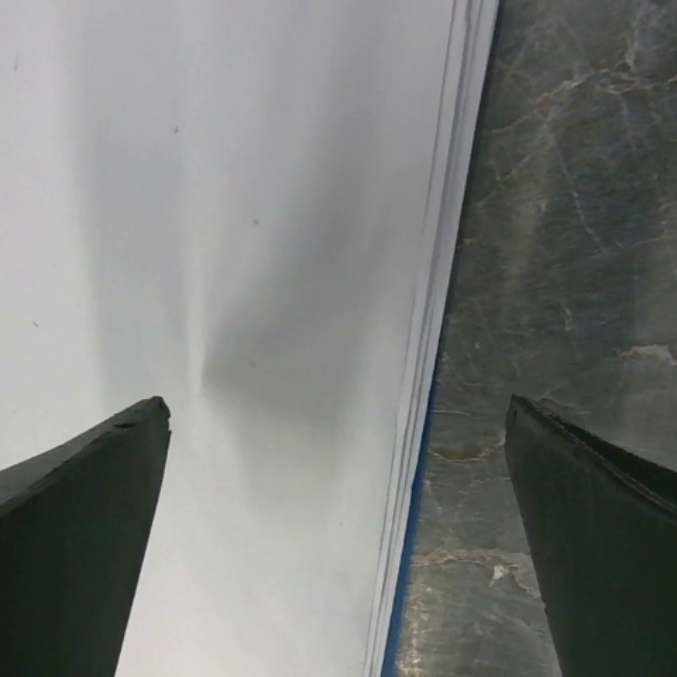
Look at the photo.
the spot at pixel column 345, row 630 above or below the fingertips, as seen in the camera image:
Below.
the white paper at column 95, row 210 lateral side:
Left.
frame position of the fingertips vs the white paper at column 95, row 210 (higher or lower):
Lower.
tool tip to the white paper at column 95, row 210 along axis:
1.9 in.
